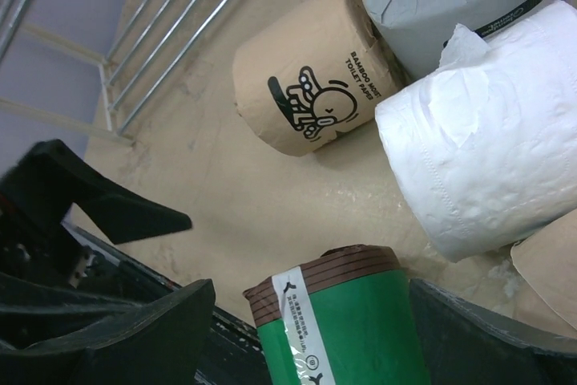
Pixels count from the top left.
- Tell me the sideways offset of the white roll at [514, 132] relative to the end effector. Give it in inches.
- 3.5 inches to the right
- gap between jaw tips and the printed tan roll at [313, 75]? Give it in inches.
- 6.3 inches
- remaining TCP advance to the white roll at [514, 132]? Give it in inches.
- 1.8 inches
